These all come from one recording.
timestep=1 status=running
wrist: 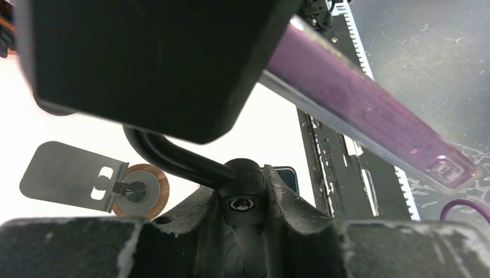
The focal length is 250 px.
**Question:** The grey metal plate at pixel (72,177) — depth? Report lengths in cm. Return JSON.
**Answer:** {"estimate_cm": 30.1}

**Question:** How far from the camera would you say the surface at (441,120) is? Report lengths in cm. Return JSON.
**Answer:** {"estimate_cm": 41.5}

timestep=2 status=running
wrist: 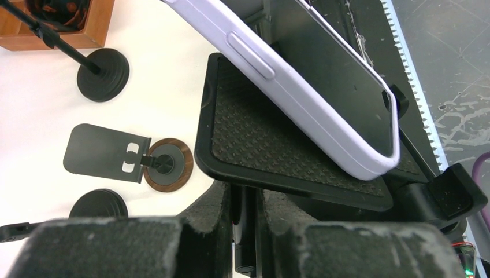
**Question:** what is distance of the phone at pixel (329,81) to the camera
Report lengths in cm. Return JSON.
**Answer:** {"estimate_cm": 8.4}

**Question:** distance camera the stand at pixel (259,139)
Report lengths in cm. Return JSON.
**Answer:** {"estimate_cm": 7.6}

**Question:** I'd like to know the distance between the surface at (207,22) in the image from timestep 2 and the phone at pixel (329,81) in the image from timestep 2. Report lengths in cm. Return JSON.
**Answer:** {"estimate_cm": 4.3}

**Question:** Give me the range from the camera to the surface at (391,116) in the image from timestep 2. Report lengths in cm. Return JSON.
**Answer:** {"estimate_cm": 9.9}

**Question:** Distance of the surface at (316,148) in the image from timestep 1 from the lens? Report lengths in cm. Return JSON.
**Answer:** {"estimate_cm": 41.2}

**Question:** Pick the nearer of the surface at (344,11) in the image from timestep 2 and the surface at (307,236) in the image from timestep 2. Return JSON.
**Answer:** {"estimate": "surface at (307,236) in the image from timestep 2"}

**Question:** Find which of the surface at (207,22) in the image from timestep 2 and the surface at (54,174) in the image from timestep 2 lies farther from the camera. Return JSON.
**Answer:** {"estimate": "surface at (54,174) in the image from timestep 2"}

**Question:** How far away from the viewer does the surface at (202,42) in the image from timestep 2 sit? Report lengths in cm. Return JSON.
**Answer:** {"estimate_cm": 47.4}

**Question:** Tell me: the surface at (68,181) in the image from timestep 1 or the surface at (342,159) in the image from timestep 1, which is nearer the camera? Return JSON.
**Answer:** {"estimate": "surface at (68,181) in the image from timestep 1"}

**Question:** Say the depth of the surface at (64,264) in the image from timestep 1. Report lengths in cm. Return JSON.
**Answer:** {"estimate_cm": 3.1}

